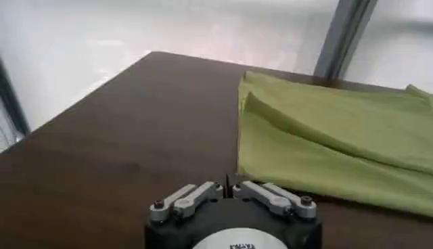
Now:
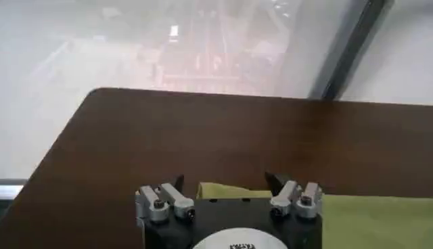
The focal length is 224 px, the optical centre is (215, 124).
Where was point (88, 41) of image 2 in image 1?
[150, 29]
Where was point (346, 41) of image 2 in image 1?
[335, 44]
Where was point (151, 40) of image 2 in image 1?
[193, 31]
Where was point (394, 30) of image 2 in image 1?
[372, 39]
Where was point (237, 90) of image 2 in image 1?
hidden
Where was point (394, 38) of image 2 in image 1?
[372, 45]
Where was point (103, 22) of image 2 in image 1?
[163, 16]
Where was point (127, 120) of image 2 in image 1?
[173, 64]
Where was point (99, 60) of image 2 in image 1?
[153, 44]
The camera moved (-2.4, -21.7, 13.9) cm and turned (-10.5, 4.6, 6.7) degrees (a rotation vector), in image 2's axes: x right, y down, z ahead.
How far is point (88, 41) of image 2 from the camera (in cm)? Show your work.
In image 1: (150, 29)
Lens distortion: small
With the camera's turn undone = (150, 29) rotated by (10.5, -4.6, -6.7) degrees = (107, -17)
Disparity in y = -17 - 41 = -58 px
Pixels from centre = -17 - 124 = -141 px
Depth = (focal length * move down - pixels from centre * move ahead) / disparity = (224 * (-21.7) - (-141) * 13.9) / (-58) = (-4860.8 - (-1959.9)) / (-58) = -2900.9 / (-58) = 50.0 cm
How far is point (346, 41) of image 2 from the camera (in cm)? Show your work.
In image 1: (335, 44)
Lens distortion: small
With the camera's turn undone = (335, 44) rotated by (10.5, -4.6, -6.7) degrees = (310, -15)
Disparity in y = -15 - 41 = -56 px
Pixels from centre = -15 - 124 = -139 px
Depth = (focal length * move down - pixels from centre * move ahead) / disparity = (224 * (-21.7) - (-139) * 13.9) / (-56) = (-4860.8 - (-1932.1)) / (-56) = -2928.7 / (-56) = 52.3 cm
